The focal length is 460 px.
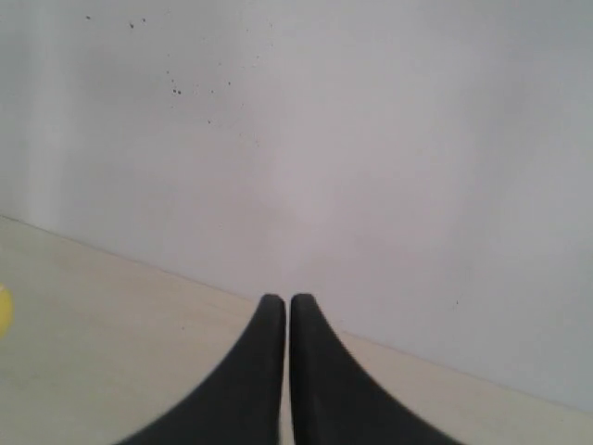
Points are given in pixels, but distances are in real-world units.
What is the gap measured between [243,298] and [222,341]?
0.460ft

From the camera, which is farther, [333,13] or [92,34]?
[92,34]

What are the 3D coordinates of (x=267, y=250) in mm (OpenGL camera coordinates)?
(-44, -74, -728)

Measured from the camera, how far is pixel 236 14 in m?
0.680

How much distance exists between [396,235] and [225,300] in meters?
0.297

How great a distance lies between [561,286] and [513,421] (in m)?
0.175

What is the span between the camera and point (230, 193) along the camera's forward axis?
0.737 meters

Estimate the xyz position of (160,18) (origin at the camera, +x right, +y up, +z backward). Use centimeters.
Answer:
(-21.3, 29.5, -72.9)

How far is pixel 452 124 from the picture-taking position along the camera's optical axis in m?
0.588

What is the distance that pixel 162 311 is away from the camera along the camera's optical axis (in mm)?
685

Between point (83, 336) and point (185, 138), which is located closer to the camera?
point (83, 336)

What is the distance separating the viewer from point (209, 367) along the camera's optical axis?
56.4cm

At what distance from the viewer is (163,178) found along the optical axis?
2.571 feet

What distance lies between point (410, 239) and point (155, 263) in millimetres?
458

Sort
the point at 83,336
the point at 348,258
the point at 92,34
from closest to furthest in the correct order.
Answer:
the point at 83,336 < the point at 348,258 < the point at 92,34

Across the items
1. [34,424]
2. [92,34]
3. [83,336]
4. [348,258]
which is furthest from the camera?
[92,34]

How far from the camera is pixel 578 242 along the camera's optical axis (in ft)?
1.839

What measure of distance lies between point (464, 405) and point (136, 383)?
1.294 feet

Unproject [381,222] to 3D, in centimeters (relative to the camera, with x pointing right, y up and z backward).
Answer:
(12.2, -2.6, -64.8)

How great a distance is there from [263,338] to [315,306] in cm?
1.9

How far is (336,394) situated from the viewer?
7.2 centimetres

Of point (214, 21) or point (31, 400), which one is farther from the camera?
point (214, 21)

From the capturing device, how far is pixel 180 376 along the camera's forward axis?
539 mm
